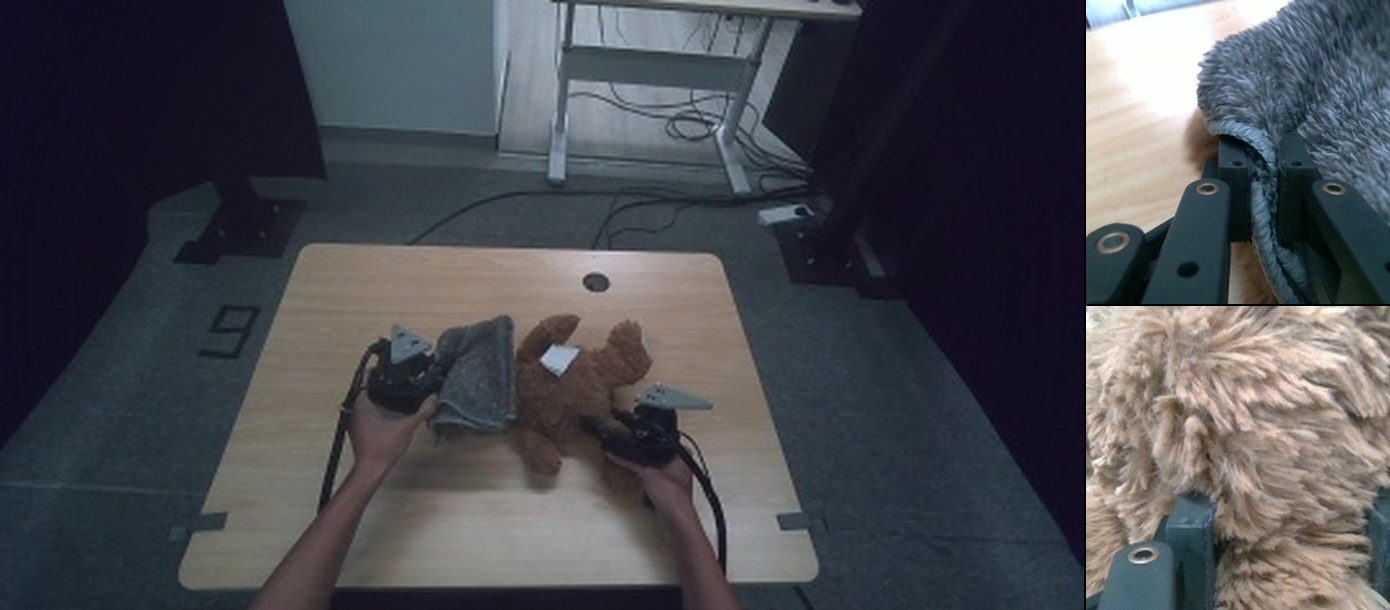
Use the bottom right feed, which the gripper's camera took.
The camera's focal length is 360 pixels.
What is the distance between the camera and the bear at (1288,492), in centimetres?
7.8
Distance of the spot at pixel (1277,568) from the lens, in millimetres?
77
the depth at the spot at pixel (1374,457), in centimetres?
8.0
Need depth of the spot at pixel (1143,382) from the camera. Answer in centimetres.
8.4
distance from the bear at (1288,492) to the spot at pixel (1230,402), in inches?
0.9
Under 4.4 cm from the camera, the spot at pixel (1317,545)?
No
